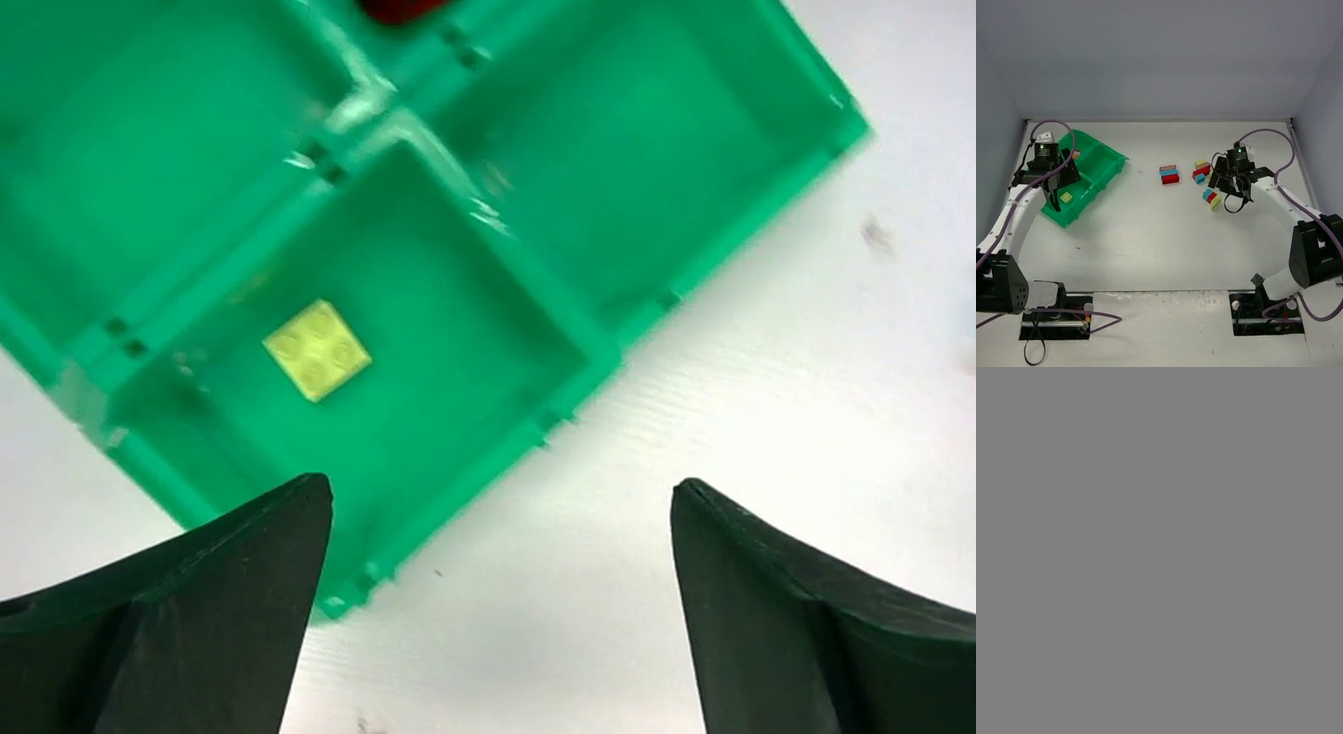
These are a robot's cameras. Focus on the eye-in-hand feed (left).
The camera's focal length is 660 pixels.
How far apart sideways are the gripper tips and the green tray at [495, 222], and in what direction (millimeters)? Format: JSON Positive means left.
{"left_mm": 4}
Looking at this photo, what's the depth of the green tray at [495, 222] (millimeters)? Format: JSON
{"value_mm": 226}
